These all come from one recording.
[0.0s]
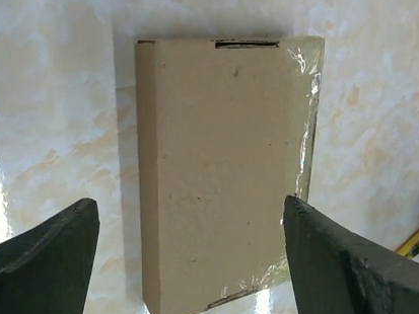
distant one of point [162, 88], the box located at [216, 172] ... The box located at [216, 172].
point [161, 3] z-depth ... 0.253 meters.
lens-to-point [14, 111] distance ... 0.223 meters.
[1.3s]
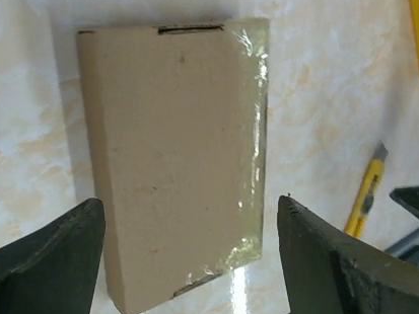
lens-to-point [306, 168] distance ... 0.418 meters.
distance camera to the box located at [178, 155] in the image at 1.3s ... 0.270 meters.
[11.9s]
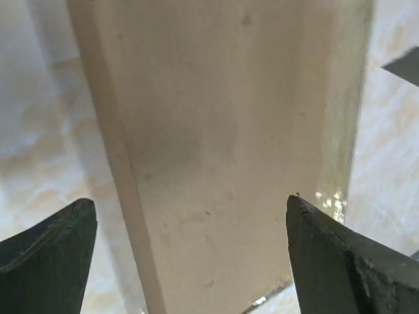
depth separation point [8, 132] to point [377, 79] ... 0.135 meters.
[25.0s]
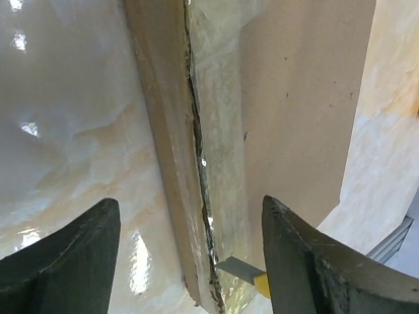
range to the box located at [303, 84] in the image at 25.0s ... 0.188 meters.
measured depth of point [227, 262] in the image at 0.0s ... 0.301 meters.
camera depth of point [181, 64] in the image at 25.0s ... 0.127 meters.
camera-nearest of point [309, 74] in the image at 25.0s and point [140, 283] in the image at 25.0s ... Point [309, 74] in the image at 25.0s.
